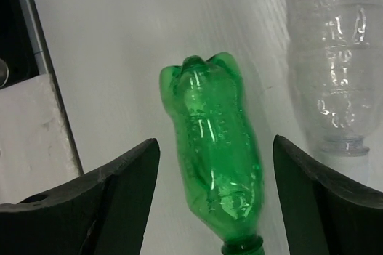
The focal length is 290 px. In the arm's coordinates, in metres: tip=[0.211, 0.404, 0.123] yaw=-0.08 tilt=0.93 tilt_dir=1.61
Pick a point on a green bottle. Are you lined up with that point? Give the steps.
Green bottle: pixel (216, 154)
Going straight down, the gripper lands at: (229, 136)
Offset right in the image ≈ -0.008 m
Offset up in the image ≈ -0.012 m
Image right, in the arm's axes = (cos(yaw), sin(yaw)) = (cos(-0.08), sin(-0.08)) = (0.997, -0.080)
Image up, in the arm's axes = (-sin(yaw), cos(yaw)) = (0.080, 0.997)
Move = offset right · image right + offset up · image up = -0.008 · (0.997, -0.080) + (-0.012) · (0.080, 0.997) = (-0.009, -0.011) m
Target = tip + move = (0.211, 0.404) + (-0.009, -0.011) = (0.202, 0.393) m
Distance to move = √((-0.009)² + (-0.011)²) = 0.014 m
Lined up (within 0.02 m)? 0.014 < 0.02, so yes
